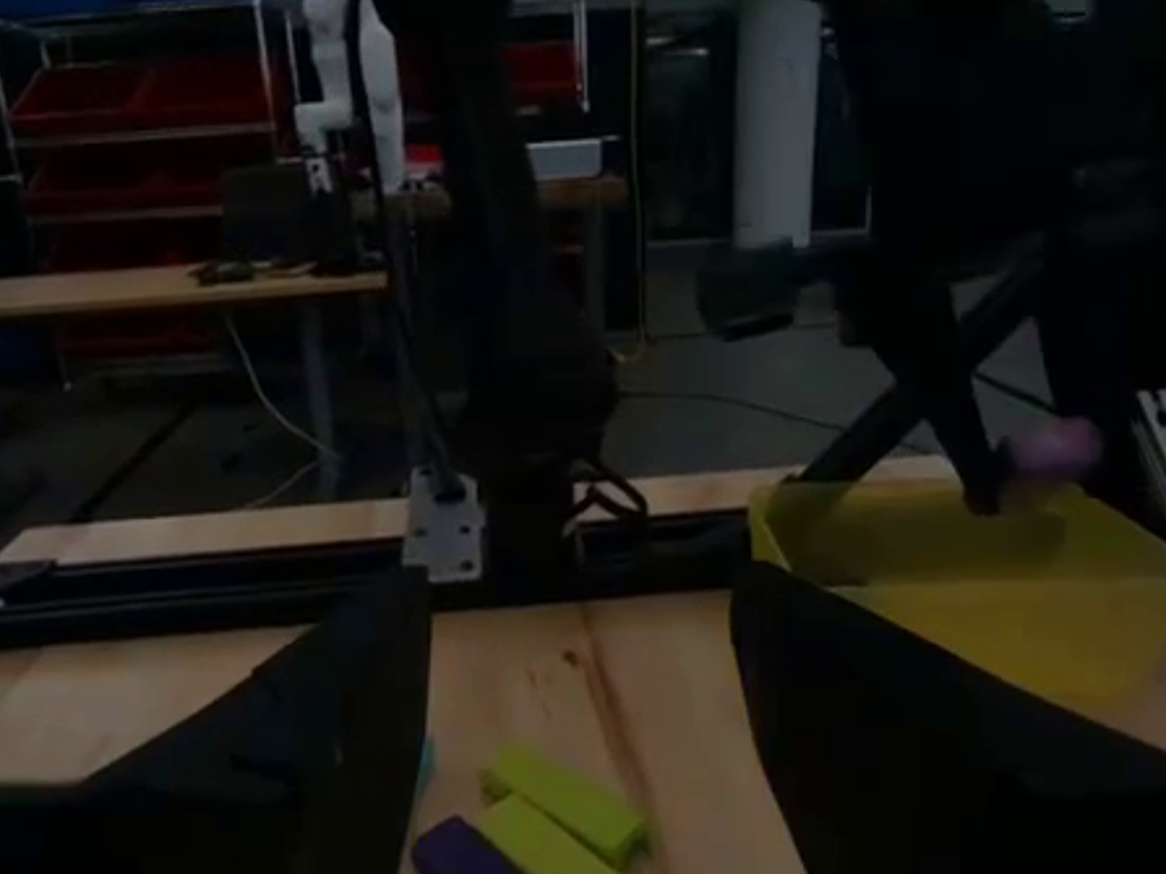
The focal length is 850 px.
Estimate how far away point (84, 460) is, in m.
3.228
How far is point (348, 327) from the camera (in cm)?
295.4
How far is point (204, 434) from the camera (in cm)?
343.2
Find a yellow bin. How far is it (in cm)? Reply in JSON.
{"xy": [1049, 590], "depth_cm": 38.2}
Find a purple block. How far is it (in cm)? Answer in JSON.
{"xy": [468, 872], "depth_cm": 31.0}
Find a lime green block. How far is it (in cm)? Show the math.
Position in the image: (572, 799)
Opposite edges: (496, 763), (636, 842)
Span in the image = sqrt((636 - 496)^2 + (842 - 763)^2) = 161 px
Actual span: about 6.9 cm
Depth = focal length * actual span / span in the image = 850 * 6.9 / 161 = 36.4 cm
